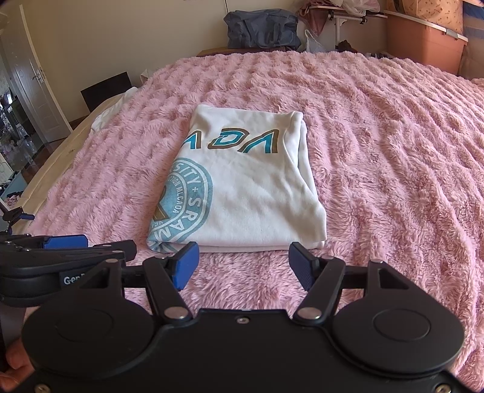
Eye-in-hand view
Input: I need the width of the white T-shirt. Give it in millimetres.
Output: That'd be about 227 millimetres.
Input: Tell me: the white T-shirt or the dark bag, which is nearer the camera?
Output: Closer: the white T-shirt
